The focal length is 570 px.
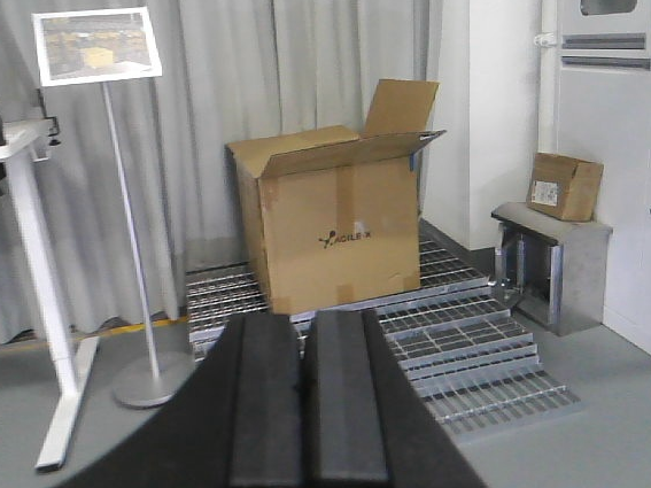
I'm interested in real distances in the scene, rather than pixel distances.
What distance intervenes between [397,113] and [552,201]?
0.582 meters

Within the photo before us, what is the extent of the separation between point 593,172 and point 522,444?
0.872m

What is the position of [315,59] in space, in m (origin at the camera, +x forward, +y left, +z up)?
(2.080, 0.038, 0.693)

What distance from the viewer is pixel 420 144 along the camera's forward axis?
1548 millimetres

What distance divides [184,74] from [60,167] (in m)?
0.538

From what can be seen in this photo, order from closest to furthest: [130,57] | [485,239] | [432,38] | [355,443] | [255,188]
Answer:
1. [355,443]
2. [130,57]
3. [255,188]
4. [432,38]
5. [485,239]

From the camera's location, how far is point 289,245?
162.6 centimetres

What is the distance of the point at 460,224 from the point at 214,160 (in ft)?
3.422

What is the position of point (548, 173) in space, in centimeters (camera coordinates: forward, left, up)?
(190.7, -73.6, 23.4)

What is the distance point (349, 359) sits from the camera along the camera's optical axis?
9.7cm

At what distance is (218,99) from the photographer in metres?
2.043

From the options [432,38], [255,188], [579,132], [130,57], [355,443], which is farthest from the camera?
[432,38]

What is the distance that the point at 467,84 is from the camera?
2105mm

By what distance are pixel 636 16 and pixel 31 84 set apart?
1.820 metres

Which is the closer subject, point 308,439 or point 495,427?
point 308,439

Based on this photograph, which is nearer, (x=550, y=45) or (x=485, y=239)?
(x=550, y=45)

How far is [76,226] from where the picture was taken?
1.992 metres

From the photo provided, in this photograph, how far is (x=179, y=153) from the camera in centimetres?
205.3

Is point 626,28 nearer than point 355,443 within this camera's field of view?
No

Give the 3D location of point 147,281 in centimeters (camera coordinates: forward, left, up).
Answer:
(209.3, 66.1, -14.0)

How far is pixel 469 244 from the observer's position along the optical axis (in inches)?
91.94

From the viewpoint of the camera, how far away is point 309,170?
5.138ft

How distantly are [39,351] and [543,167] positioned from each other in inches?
73.72
